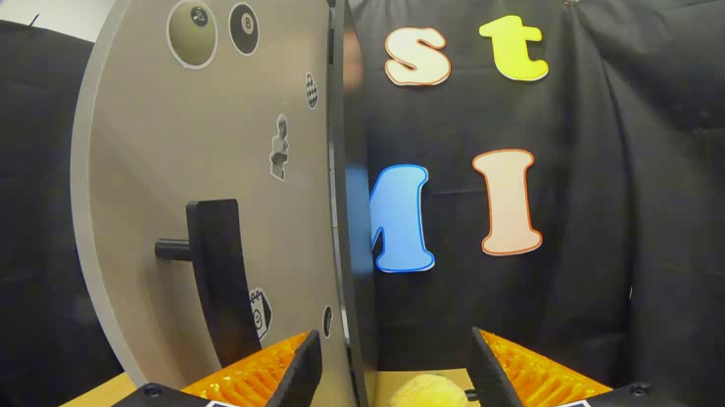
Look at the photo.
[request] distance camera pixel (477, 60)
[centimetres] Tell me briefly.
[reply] From the viewpoint of this photo, pixel (477, 60) is 80.4 cm away.
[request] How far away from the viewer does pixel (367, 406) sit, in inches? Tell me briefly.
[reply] The estimated depth of pixel (367, 406) from the camera is 18.2 in.
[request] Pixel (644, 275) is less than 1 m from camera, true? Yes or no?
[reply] Yes
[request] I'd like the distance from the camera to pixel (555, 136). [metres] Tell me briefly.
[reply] Pixel (555, 136) has a depth from the camera of 0.750 m.
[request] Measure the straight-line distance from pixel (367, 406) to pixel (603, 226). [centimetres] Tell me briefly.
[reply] Pixel (367, 406) and pixel (603, 226) sit about 75.0 cm from each other.
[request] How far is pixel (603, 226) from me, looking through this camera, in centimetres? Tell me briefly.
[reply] Pixel (603, 226) is at a depth of 67.3 cm.
